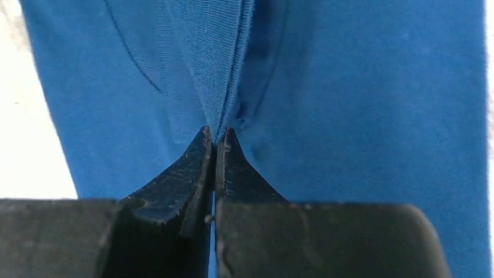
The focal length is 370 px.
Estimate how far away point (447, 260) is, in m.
0.168
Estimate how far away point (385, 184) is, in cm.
17.0
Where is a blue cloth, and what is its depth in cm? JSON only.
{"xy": [296, 7], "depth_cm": 16.3}
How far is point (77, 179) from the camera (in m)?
0.221
